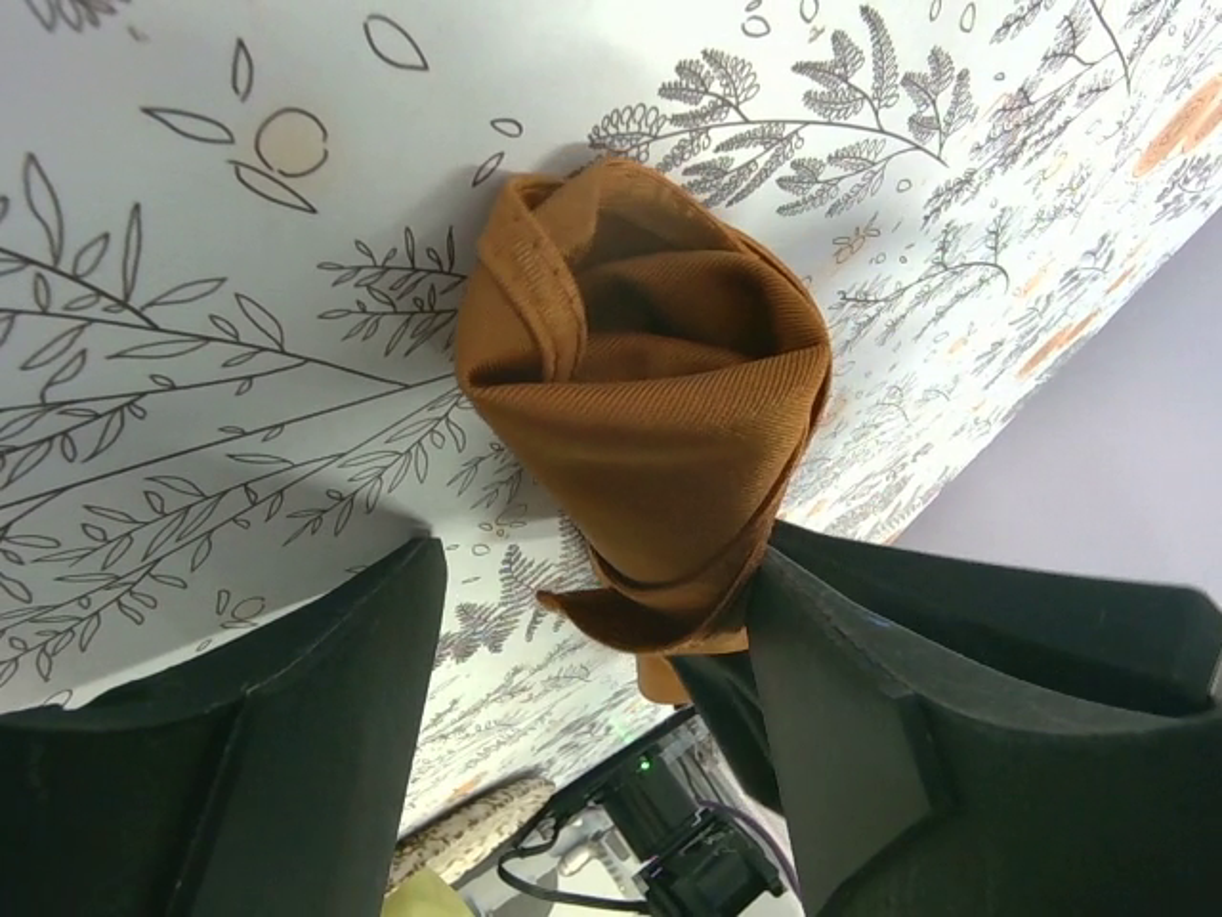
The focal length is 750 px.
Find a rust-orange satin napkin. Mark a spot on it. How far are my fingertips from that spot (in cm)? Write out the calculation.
Where the fingertips would meet: at (589, 556), depth: about 14.9 cm
Rust-orange satin napkin: at (642, 352), depth: about 11.0 cm
Forward = object depth - fingertip depth = 11.0 - 14.9 = -3.9 cm
Right of the fingertips: about 0.8 cm
Down from the fingertips: about -3.5 cm
Straight-line distance = sqrt(forward^2 + right^2 + down^2) = sqrt((-3.9)^2 + 0.8^2 + (-3.5)^2) = 5.3 cm
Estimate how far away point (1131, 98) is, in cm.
21.4
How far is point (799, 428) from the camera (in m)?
0.107
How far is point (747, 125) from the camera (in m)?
0.116
